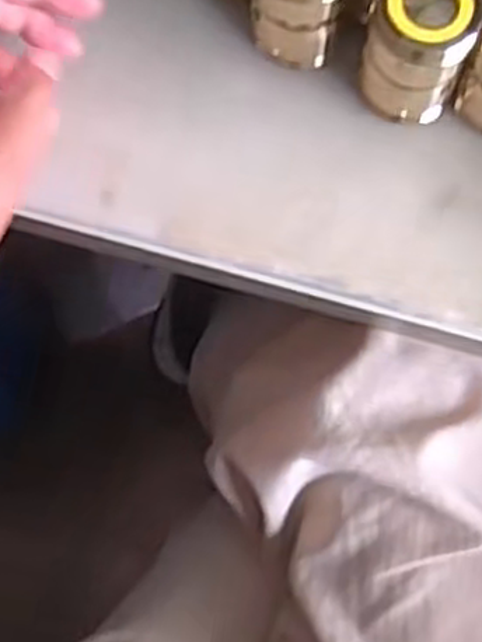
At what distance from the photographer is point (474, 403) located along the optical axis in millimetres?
455

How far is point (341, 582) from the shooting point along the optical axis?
1.553 feet

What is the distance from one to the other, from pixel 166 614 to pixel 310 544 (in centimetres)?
10.3

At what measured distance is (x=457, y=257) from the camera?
0.415m

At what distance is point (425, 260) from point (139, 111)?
0.133 metres

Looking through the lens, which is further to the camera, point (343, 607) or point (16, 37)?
point (343, 607)

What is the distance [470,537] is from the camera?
0.437 m

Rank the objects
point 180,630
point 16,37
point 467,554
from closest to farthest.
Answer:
1. point 16,37
2. point 467,554
3. point 180,630

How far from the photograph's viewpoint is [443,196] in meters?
0.419

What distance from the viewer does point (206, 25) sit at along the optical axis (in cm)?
43.3

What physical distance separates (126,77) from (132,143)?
28 millimetres

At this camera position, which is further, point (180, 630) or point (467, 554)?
point (180, 630)

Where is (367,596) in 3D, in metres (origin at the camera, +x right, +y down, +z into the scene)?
(0.057, 0.122, 0.465)

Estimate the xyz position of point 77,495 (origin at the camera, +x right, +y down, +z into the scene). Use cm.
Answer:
(-17.4, 18.5, 111.3)

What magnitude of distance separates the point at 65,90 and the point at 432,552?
0.251 metres

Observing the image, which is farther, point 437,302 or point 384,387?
point 384,387

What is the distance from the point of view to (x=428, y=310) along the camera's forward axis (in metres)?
0.414

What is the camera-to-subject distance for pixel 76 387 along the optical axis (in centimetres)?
110.9

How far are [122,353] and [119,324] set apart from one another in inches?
1.55

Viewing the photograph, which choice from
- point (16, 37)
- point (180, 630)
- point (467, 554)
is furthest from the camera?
point (180, 630)

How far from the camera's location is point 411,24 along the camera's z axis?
36.0cm

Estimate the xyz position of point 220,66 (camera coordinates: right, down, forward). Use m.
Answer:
(-0.009, -0.109, 0.424)

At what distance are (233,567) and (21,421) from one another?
1.987 feet
